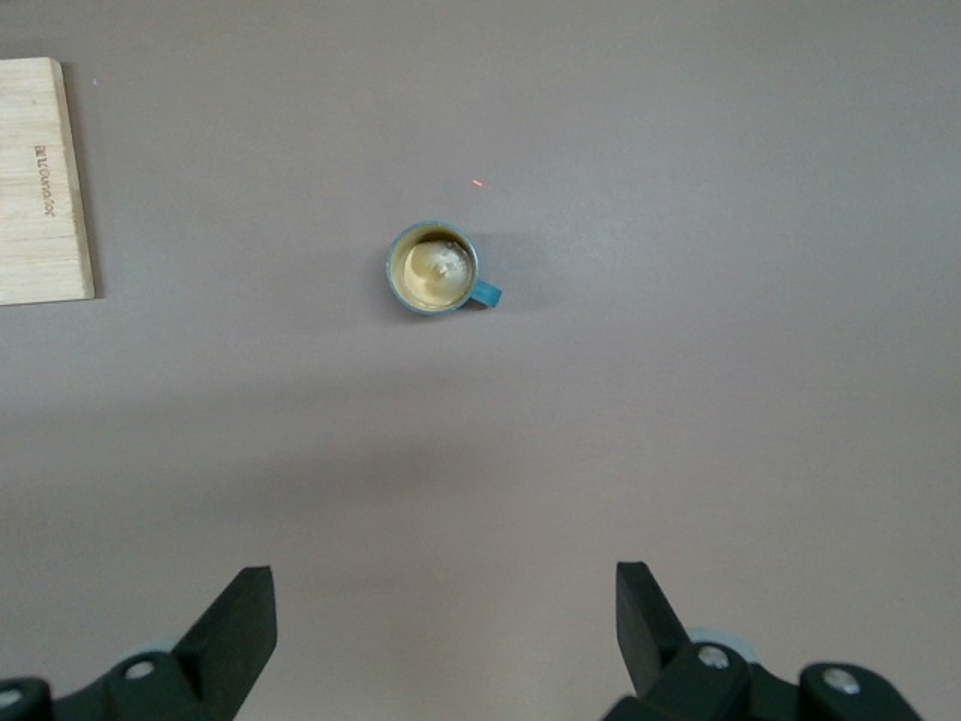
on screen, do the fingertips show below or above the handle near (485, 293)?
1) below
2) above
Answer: 1
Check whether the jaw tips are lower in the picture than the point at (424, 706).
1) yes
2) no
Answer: 2
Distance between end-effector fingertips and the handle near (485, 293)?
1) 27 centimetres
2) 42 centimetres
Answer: 2
